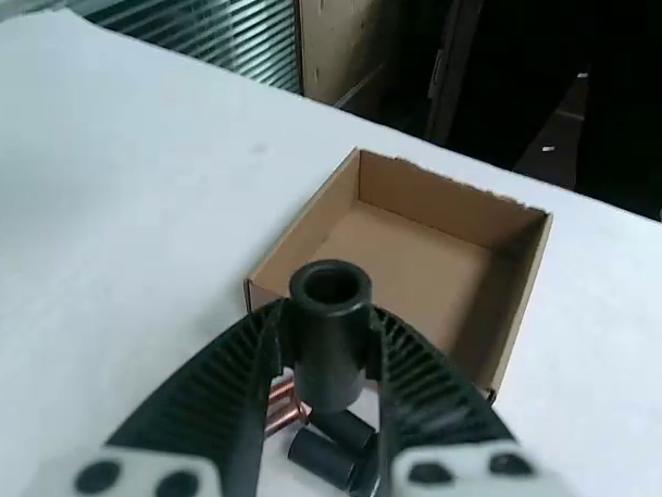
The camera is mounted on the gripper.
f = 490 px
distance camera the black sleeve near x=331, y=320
Approximately 4.6 in
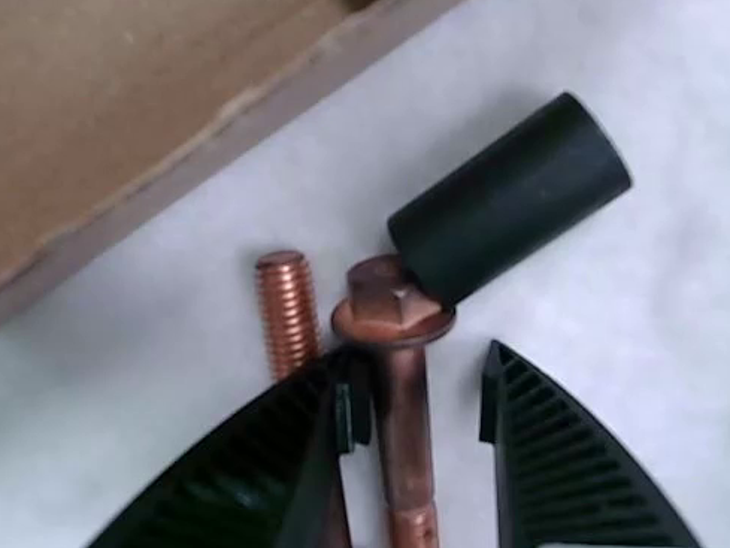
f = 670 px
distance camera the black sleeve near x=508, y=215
Approximately 4.0 in
